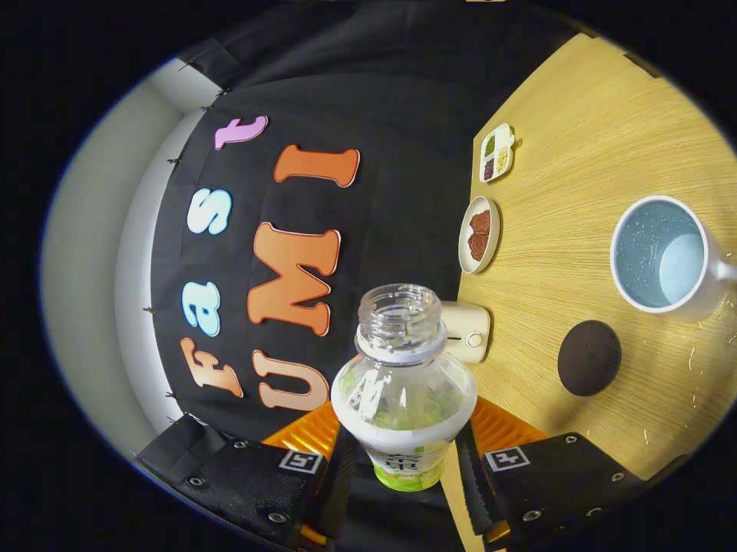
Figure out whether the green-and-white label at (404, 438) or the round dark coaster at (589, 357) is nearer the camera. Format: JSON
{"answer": "green-and-white label"}
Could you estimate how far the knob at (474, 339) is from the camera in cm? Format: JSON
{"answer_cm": 36.3}
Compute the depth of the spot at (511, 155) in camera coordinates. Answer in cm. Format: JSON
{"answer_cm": 37.9}
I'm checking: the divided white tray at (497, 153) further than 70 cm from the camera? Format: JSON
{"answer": false}
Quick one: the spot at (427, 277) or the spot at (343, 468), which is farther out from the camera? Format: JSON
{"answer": "spot at (427, 277)"}
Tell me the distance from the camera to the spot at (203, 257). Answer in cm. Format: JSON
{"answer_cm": 72.5}
